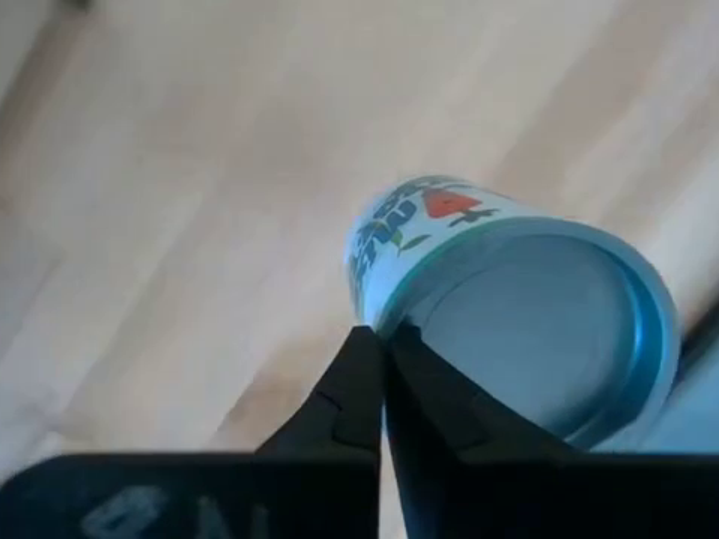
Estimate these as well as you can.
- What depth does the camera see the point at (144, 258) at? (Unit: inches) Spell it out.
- eleven inches
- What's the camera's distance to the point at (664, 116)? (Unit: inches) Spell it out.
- fourteen inches
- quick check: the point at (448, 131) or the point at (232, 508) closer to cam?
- the point at (232, 508)
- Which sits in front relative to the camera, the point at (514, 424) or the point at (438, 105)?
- the point at (514, 424)
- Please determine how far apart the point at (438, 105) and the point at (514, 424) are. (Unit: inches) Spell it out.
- ten inches
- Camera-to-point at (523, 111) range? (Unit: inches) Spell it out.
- twelve inches
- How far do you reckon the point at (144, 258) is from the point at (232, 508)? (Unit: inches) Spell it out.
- eleven inches
